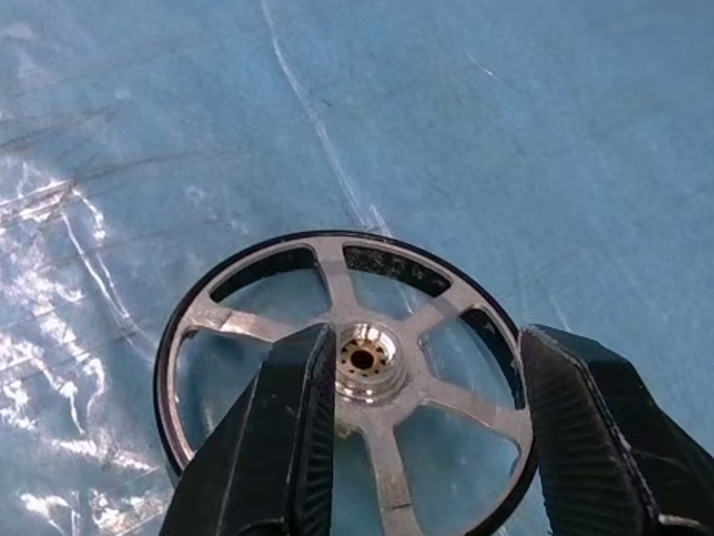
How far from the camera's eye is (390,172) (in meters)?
0.178

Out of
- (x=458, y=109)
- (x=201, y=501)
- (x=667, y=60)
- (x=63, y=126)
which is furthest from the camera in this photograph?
(x=667, y=60)

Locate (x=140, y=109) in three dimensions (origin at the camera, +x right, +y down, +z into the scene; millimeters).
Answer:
(-59, -43, 168)

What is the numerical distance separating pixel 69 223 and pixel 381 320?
0.283 feet

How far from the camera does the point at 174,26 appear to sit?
0.183 metres

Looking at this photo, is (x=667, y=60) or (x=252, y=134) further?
(x=667, y=60)

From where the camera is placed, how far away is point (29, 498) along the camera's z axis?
126 millimetres

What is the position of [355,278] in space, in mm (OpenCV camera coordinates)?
(0, 3, 146)

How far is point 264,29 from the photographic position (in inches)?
7.47

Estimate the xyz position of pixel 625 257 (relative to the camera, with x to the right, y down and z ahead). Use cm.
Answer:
(8.4, -0.3, 18.6)

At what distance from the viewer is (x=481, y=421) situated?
12.1 centimetres

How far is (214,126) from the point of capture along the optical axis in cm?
17.1

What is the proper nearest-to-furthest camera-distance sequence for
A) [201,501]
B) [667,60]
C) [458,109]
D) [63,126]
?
[201,501]
[63,126]
[458,109]
[667,60]

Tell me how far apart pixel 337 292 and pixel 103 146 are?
0.251 feet

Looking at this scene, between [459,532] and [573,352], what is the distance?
0.167 feet

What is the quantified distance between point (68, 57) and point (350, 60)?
0.271 ft

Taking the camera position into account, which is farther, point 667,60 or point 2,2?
point 667,60

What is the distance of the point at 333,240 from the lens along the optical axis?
0.144m

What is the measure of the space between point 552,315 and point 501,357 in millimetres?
39

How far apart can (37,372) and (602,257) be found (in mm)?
157

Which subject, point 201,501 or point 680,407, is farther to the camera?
point 680,407

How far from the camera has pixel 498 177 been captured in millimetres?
187

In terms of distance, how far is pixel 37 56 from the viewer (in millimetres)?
172
